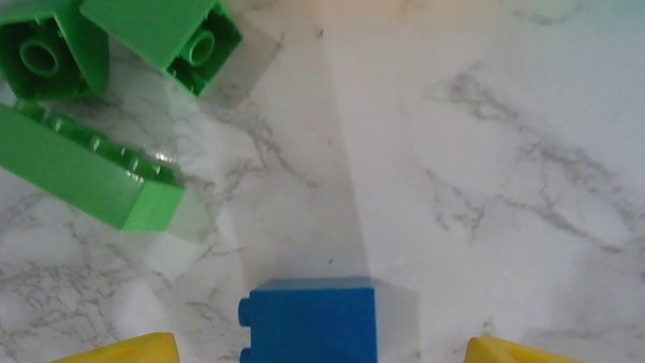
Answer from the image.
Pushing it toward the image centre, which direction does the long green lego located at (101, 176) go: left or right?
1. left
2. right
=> 2
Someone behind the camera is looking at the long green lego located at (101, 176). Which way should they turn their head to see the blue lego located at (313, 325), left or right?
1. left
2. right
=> 2
